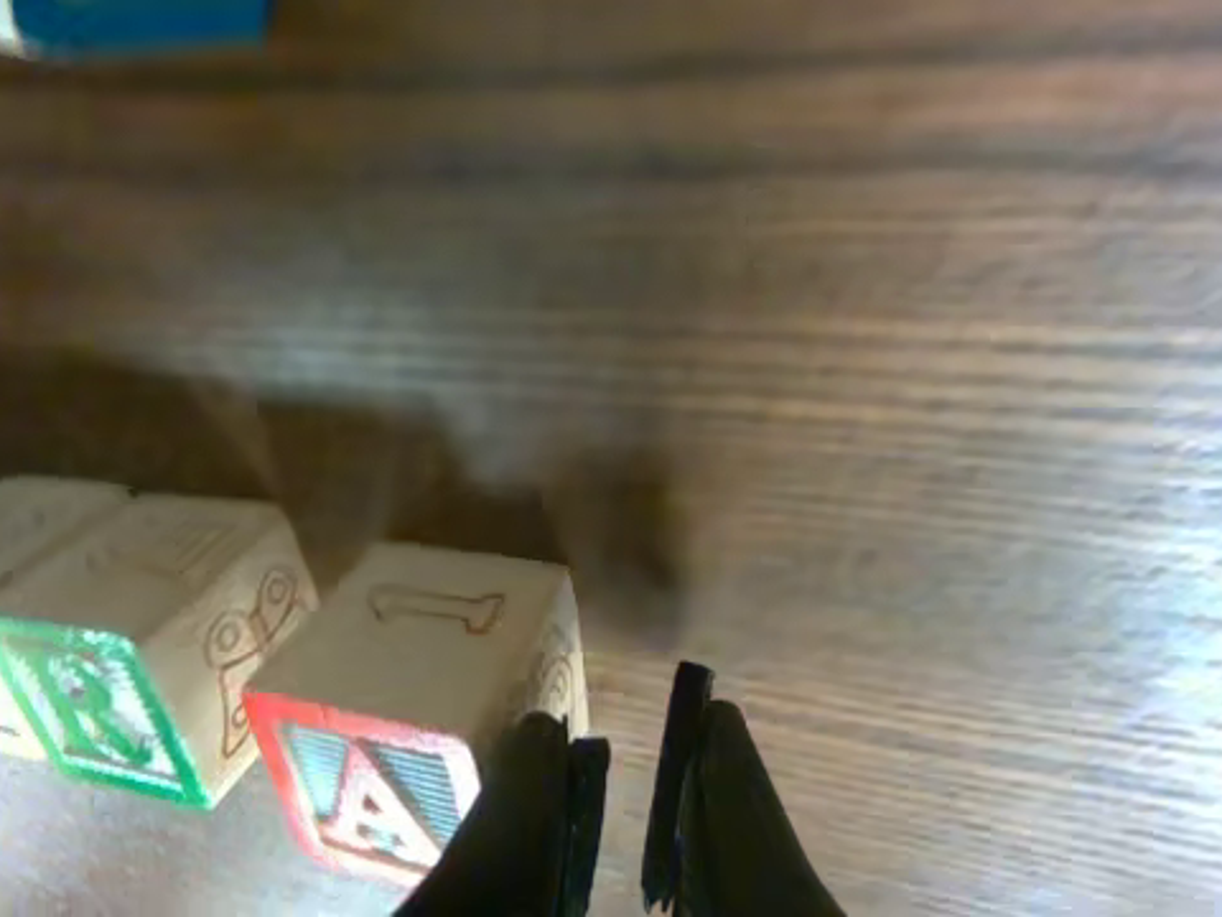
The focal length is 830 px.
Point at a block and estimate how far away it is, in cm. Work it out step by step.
Location: (439, 650)
Endpoints: (285, 810), (560, 568)
Apparent span = sqrt((560 - 285)^2 + (810 - 568)^2) = 366 px
Physical span: about 4.4 cm
Depth = focal length * physical span / apparent span = 830 * 4.4 / 366 = 10.0 cm
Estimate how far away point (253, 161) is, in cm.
9.6
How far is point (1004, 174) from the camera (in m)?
0.07
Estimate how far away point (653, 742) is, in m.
0.12
